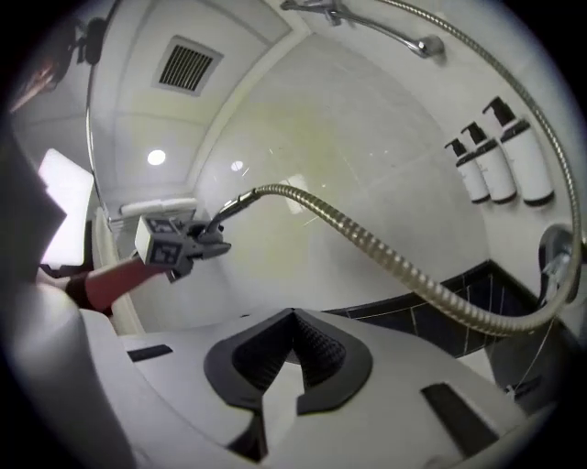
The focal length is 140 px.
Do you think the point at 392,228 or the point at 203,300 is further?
the point at 203,300

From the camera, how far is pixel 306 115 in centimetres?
43.8

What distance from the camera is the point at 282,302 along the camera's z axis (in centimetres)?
74.1

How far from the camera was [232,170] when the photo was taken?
718 mm

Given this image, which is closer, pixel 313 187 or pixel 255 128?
pixel 313 187

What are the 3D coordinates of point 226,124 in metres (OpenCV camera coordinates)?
(-0.428, -0.711, 0.664)

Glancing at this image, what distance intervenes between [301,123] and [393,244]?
566 mm

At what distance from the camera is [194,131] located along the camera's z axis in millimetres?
636

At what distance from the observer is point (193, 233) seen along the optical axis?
30.2 centimetres

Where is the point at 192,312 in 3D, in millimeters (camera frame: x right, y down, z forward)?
(-722, 524, 772)

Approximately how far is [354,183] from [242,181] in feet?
1.85

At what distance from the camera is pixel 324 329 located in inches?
3.00

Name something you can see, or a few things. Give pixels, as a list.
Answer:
- ceiling vent [188,65]

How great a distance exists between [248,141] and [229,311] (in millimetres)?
1191

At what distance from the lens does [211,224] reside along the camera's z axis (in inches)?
11.46

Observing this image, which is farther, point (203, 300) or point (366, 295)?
point (203, 300)

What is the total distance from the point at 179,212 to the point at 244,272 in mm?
643

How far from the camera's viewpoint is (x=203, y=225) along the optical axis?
323 mm
